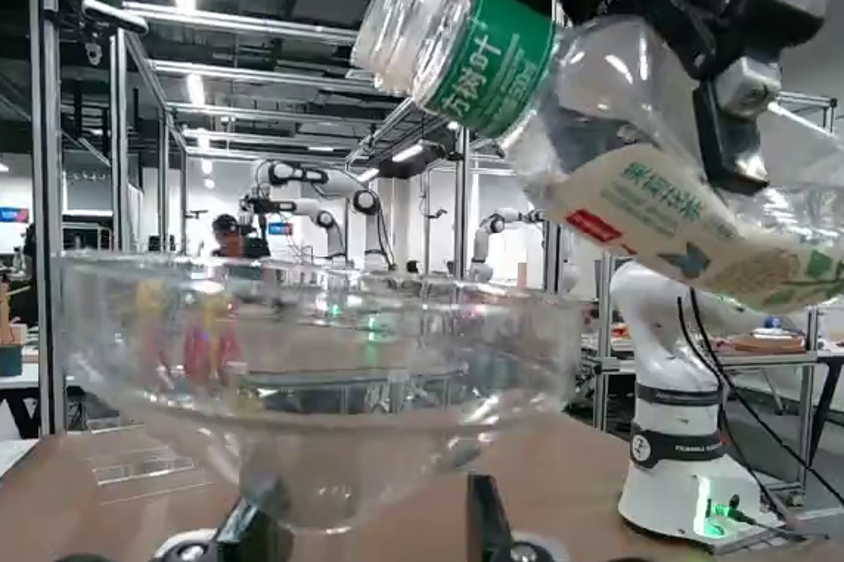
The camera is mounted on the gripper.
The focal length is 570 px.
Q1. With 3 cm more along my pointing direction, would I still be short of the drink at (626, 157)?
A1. yes

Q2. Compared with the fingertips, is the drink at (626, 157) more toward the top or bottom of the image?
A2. top

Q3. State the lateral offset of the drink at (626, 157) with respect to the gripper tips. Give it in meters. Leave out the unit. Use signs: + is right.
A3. +0.079

